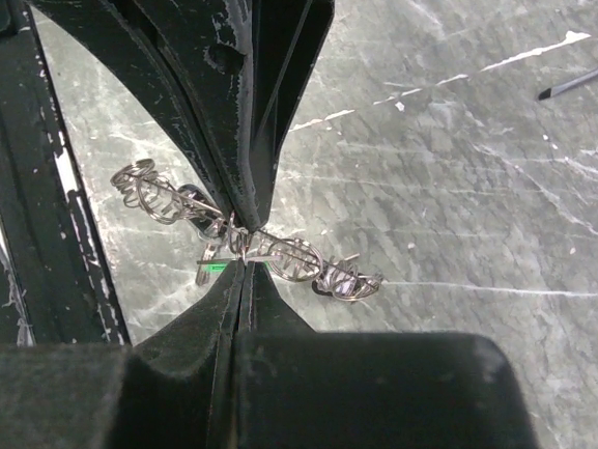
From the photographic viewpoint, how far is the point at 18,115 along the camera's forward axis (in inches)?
12.82

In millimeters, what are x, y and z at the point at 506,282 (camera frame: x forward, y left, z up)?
(363, -161, -45)

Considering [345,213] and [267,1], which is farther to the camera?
[345,213]

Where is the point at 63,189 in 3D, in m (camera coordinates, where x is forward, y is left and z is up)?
(0.327, 0.178, 0.027)

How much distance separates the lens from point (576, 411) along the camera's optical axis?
14.24 inches

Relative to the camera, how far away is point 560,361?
36.3cm

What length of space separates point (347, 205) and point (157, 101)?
0.832ft

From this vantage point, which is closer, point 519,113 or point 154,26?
point 154,26

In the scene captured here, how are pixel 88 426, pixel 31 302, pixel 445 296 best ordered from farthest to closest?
pixel 445 296 > pixel 31 302 > pixel 88 426

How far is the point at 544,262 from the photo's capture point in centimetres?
36.9

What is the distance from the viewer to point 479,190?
0.367 m

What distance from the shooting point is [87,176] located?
1.085ft

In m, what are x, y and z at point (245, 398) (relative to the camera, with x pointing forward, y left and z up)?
(0.031, 0.004, -0.012)

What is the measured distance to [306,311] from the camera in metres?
0.342

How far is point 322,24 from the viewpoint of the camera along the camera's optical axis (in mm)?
140

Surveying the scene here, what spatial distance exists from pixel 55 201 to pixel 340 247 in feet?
0.718

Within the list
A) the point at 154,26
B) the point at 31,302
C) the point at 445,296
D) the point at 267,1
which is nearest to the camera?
the point at 154,26

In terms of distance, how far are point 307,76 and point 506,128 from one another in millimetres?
281

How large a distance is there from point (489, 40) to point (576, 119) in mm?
96

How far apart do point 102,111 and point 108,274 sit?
0.126 m

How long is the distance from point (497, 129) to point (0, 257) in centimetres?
39.8

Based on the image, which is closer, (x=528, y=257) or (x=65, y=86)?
(x=65, y=86)

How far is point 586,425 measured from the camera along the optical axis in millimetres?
362
